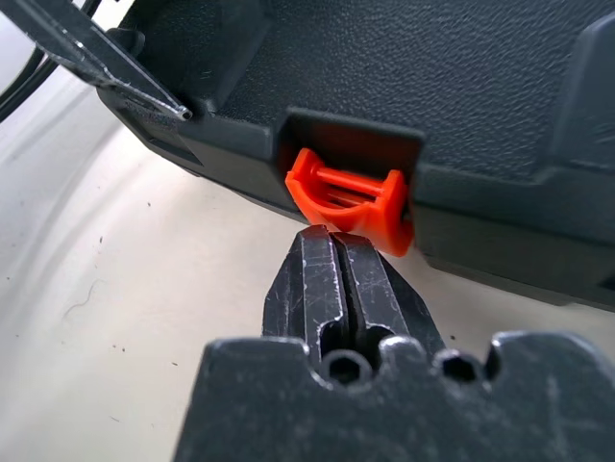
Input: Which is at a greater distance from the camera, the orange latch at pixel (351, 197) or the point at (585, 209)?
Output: orange latch at pixel (351, 197)
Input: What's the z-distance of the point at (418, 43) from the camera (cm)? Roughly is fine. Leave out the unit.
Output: 8
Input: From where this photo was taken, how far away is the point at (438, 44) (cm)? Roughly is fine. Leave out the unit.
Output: 8
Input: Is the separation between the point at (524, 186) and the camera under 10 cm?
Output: Yes
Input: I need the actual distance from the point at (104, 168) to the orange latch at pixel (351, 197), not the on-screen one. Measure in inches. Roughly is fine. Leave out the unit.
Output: 6
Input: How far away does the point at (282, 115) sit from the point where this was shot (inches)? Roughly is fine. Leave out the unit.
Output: 4
